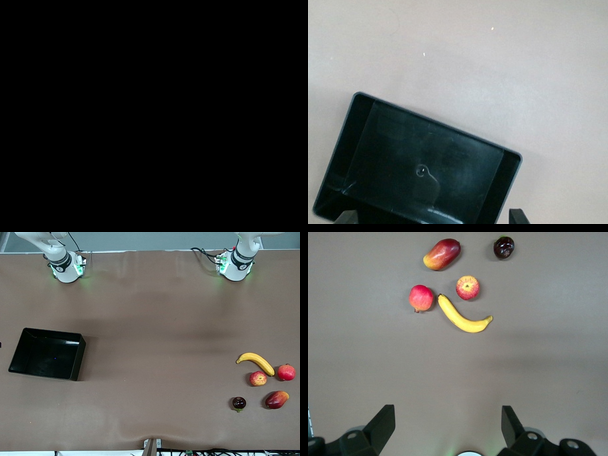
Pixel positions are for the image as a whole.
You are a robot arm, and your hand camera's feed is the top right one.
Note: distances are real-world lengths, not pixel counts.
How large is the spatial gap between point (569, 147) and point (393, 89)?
40.0 centimetres

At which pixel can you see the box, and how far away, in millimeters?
[415, 179], 551 millimeters

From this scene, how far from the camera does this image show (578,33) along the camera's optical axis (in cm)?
55.5

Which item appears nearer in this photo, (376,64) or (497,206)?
(497,206)

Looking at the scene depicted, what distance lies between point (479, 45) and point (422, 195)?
346mm

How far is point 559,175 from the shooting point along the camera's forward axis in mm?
559

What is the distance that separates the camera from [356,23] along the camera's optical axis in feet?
1.779

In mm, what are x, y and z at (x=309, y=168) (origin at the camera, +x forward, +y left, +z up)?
(543, 324, -123)

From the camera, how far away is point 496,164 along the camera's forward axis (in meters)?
0.555

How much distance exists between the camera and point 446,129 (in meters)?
0.548

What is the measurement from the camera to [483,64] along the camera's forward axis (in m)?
0.551

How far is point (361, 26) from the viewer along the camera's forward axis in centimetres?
54.3

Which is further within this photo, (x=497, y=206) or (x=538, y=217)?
(x=538, y=217)

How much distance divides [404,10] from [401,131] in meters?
0.258

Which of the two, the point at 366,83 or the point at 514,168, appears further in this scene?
the point at 366,83

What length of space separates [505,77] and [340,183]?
1.371ft

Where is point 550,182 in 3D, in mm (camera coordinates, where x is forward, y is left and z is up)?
(558, -201, -154)

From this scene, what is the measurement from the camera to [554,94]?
55.5 cm
